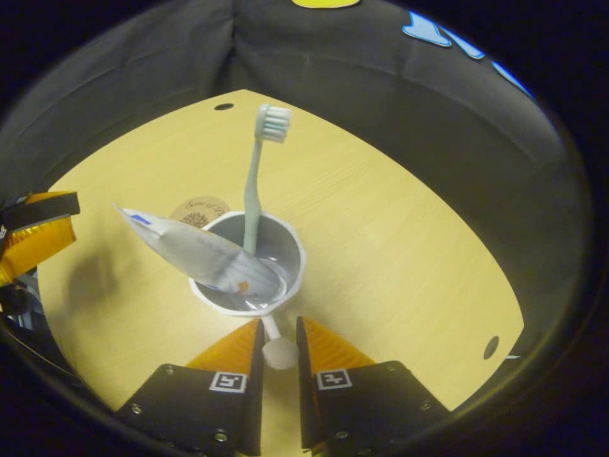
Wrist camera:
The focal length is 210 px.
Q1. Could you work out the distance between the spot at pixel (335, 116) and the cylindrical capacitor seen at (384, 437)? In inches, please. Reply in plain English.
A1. No cylindrical capacitor in view, so I can't say.

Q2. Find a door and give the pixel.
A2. I don't see the door anywhere in the frame.

